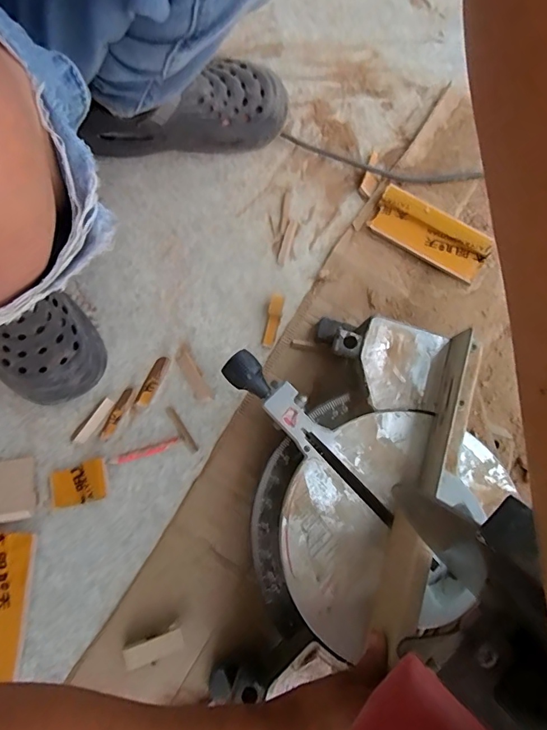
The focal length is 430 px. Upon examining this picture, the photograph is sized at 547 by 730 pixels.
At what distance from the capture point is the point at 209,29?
0.301 meters

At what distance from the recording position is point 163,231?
60.3 cm

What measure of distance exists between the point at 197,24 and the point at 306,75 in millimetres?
428

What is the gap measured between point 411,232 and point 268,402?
12.48 inches

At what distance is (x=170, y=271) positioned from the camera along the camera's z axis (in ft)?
1.918

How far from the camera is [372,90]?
2.145ft

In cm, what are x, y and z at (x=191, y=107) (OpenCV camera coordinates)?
(-10.4, -32.7, 55.3)

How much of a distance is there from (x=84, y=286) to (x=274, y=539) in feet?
1.304

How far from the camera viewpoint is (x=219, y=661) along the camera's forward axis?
487 millimetres

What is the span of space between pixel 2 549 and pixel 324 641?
1.220 ft

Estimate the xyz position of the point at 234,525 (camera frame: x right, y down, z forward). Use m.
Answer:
(-0.047, 0.192, 0.520)

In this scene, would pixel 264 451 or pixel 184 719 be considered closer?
pixel 184 719

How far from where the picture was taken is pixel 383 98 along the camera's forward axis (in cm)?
65.1

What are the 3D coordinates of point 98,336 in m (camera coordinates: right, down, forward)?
(-0.224, -0.037, 0.556)

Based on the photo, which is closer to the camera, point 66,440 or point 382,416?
point 382,416

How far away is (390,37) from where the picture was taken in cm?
67.7

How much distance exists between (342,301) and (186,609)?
0.417 meters

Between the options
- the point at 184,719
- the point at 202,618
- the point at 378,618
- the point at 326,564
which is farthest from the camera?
the point at 202,618

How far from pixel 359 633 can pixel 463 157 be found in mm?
614

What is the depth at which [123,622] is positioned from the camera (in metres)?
0.497

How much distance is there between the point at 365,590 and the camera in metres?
0.438

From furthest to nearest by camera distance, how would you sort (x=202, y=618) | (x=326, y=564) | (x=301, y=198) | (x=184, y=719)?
(x=301, y=198), (x=202, y=618), (x=326, y=564), (x=184, y=719)
